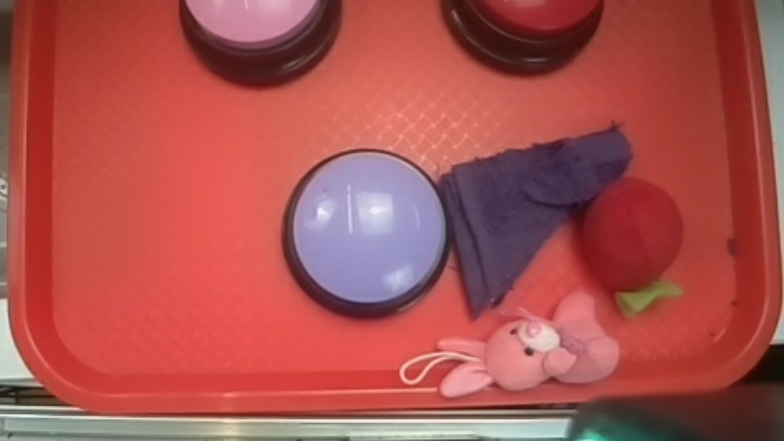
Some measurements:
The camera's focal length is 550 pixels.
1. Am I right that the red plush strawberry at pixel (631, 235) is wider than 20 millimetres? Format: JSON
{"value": true}
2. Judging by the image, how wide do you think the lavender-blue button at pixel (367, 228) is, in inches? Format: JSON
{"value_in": 3.2}
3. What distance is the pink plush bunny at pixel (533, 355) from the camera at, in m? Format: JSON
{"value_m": 0.260}
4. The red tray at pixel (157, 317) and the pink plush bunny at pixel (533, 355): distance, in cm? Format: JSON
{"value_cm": 19.4}
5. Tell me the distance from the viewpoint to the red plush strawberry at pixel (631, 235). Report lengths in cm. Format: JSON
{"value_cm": 25.7}
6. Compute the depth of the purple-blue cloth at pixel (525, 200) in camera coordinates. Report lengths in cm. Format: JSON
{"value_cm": 28.1}
